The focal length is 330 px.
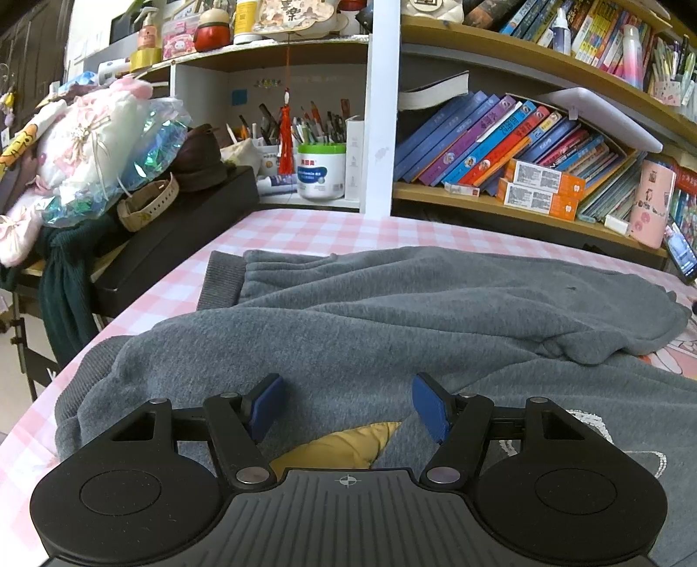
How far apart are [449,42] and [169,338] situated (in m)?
0.59

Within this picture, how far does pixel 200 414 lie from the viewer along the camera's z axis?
0.283 feet

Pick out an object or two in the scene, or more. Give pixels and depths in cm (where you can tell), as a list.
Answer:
- grey fleece sweatshirt (370, 332)
- pink checked tablecloth (314, 231): 42.4 cm
- bookshelf (501, 144): 48.6 cm

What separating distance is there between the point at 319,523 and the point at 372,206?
488mm

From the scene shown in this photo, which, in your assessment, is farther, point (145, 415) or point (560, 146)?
point (560, 146)

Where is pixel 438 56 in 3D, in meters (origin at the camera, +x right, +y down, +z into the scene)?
(0.167, -0.456, 0.465)

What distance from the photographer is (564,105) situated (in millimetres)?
403

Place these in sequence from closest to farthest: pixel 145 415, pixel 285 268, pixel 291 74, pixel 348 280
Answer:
pixel 145 415, pixel 348 280, pixel 285 268, pixel 291 74

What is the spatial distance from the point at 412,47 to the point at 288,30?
0.24 m

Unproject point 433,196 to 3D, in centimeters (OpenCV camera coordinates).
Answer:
(13.6, -16.9, 49.9)

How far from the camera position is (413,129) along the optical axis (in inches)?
20.45

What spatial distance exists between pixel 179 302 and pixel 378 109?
376mm

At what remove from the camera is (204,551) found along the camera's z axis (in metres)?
0.04

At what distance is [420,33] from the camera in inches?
15.46

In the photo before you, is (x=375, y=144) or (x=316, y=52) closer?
(x=375, y=144)

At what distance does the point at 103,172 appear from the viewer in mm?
270

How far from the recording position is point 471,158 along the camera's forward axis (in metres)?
0.51

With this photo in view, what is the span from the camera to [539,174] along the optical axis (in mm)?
450
